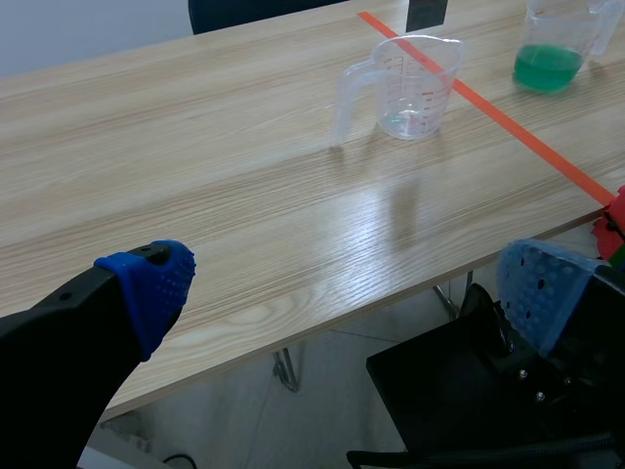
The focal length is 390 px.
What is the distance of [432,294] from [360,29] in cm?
78.6

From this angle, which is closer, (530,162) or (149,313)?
(149,313)

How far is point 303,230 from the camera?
1.201 feet

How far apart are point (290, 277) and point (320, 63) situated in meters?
0.38

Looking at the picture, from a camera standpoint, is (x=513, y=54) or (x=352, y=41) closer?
(x=513, y=54)

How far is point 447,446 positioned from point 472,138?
36.5cm

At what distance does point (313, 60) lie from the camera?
57.6cm

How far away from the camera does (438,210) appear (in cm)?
37.3

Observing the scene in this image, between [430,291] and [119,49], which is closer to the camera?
[119,49]

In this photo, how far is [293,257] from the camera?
34.7 cm

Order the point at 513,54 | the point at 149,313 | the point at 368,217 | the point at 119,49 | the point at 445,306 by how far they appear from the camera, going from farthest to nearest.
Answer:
the point at 445,306 → the point at 119,49 → the point at 513,54 → the point at 368,217 → the point at 149,313

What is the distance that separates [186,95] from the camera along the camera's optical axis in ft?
1.75

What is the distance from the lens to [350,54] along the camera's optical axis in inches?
22.97

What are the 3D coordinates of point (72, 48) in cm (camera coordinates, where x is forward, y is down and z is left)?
(73.8, -37.7, 47.1)

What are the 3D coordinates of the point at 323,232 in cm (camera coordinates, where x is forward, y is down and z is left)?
(36.4, -1.0, -0.8)

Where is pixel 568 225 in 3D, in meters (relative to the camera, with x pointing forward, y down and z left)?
(0.361, -0.016, -0.240)

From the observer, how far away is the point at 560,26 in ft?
1.45

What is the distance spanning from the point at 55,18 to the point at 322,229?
709mm

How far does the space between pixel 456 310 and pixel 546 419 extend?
2.280ft

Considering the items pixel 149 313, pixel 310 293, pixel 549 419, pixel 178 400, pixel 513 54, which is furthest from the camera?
pixel 178 400

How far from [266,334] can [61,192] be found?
29.6cm

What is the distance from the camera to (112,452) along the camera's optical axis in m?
0.47

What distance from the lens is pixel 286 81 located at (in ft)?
1.77
